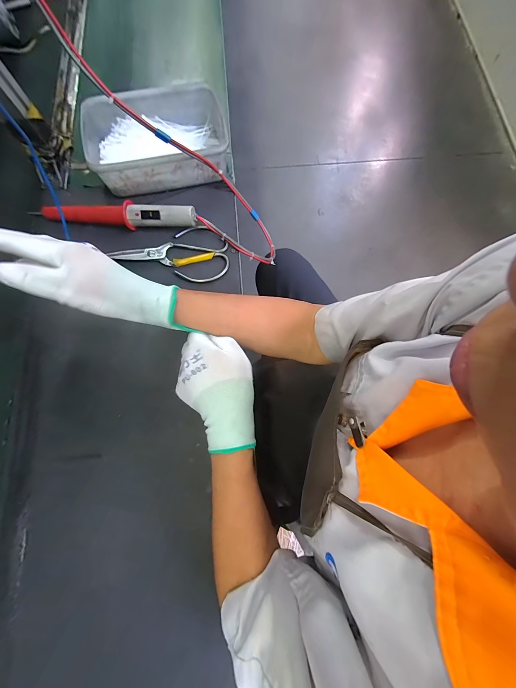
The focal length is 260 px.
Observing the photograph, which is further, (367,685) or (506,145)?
(506,145)

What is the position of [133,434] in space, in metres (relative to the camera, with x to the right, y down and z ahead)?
(-0.177, 0.129, 0.371)

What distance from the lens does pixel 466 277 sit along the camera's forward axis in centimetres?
19.6

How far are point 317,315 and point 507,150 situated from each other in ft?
6.609

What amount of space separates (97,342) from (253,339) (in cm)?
25.2

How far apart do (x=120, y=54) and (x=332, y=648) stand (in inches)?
36.42

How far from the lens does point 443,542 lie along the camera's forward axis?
13.5cm

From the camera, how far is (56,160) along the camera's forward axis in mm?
449

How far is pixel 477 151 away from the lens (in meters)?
1.445

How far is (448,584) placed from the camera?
126 mm

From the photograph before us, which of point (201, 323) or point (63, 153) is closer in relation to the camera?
point (201, 323)

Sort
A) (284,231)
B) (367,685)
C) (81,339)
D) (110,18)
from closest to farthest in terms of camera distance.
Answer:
1. (367,685)
2. (81,339)
3. (110,18)
4. (284,231)

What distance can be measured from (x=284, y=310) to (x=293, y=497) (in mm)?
283

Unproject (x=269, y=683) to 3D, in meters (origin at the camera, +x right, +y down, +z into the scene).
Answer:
(0.009, 0.252, 0.194)

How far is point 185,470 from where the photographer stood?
0.361 m

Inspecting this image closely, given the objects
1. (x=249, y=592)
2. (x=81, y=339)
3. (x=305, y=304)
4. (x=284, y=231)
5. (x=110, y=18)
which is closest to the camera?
(x=249, y=592)

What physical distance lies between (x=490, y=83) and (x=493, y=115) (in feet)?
0.520

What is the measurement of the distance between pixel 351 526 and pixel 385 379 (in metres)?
0.115

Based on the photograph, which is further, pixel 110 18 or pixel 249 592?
pixel 110 18

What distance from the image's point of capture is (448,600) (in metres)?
0.123

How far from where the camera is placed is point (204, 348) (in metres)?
0.292

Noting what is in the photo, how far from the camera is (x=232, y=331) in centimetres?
32.1

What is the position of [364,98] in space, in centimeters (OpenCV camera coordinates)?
(64.8, -148.6, 158.2)
